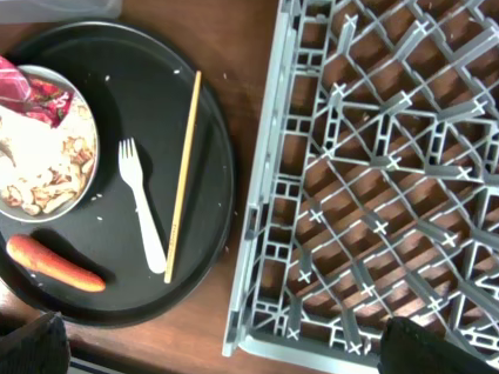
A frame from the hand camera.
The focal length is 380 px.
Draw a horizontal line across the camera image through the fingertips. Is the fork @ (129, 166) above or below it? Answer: above
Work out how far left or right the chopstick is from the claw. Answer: 3.0 centimetres to the left
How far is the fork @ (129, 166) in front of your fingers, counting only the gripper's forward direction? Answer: around 34.5 centimetres
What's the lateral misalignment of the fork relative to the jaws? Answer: 11.2 centimetres to the left
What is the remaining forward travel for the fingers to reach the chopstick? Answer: around 34.3 centimetres
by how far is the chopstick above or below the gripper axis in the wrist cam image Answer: 1.6 centimetres up
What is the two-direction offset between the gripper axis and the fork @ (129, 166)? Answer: 11.2 centimetres to the left, 8.2 centimetres down
